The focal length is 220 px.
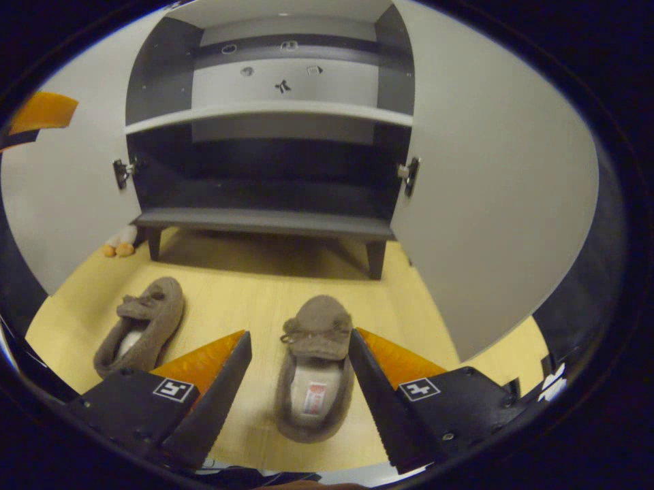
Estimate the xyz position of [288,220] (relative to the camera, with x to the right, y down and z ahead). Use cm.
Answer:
(-5.9, -4.4, 33.5)

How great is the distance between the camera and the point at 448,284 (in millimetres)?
197

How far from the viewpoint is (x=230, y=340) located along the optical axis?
12.3 cm

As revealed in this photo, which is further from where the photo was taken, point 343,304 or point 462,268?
point 343,304

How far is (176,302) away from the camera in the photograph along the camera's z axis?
252 millimetres

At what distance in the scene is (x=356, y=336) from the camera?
0.138 meters

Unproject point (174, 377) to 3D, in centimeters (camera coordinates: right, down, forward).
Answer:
(-7.1, 7.4, 6.8)

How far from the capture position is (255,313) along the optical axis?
0.321 meters

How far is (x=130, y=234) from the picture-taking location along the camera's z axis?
1.202 ft

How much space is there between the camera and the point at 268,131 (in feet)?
1.548

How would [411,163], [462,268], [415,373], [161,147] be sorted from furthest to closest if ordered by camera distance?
1. [161,147]
2. [411,163]
3. [462,268]
4. [415,373]

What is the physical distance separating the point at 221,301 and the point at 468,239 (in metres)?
0.363

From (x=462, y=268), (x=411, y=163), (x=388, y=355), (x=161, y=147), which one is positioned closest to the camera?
(x=388, y=355)

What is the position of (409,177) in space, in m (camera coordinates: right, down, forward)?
(0.117, -0.105, 0.278)

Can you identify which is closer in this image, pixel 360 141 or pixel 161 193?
pixel 161 193

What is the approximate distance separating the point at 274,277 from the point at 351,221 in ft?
0.602

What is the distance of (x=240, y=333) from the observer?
5.40 inches

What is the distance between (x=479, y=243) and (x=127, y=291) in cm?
54.4

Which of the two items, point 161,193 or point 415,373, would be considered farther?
point 161,193

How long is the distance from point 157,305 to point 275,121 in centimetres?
52.0

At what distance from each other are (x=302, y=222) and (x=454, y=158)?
236 millimetres

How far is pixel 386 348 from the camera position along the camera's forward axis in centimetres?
11.8

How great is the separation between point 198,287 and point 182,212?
0.158 metres
